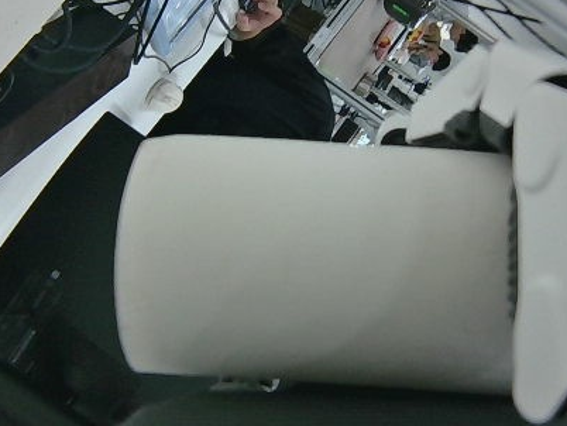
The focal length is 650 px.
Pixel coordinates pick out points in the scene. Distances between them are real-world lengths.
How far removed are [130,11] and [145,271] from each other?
69.7 centimetres

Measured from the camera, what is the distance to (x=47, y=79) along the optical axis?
2.207ft

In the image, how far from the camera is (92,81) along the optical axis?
2.429 feet

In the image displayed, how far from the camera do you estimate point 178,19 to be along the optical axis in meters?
0.92

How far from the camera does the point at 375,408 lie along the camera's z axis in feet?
0.36

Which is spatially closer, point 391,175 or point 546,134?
point 546,134

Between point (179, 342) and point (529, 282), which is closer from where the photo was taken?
point (529, 282)

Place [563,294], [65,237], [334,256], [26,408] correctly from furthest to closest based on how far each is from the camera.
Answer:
[65,237]
[26,408]
[334,256]
[563,294]

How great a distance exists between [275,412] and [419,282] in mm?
31

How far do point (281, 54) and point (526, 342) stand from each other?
4.323ft

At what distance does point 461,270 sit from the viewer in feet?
0.35

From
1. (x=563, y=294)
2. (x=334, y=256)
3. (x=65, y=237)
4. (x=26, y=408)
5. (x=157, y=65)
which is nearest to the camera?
(x=563, y=294)

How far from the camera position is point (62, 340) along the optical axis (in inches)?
28.88

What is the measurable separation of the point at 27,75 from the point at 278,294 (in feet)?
2.05

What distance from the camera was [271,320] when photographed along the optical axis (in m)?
0.11

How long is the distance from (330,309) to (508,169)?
41 millimetres

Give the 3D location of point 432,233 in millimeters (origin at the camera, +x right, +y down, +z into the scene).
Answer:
(25, 3, 109)

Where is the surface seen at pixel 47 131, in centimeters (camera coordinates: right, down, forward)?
(-25.4, -8.8, 72.6)

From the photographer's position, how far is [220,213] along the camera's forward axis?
0.370 ft

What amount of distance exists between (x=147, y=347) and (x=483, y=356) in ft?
0.19

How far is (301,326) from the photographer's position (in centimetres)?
11.1

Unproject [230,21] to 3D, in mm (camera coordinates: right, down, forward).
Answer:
(-97, -351, 1197)
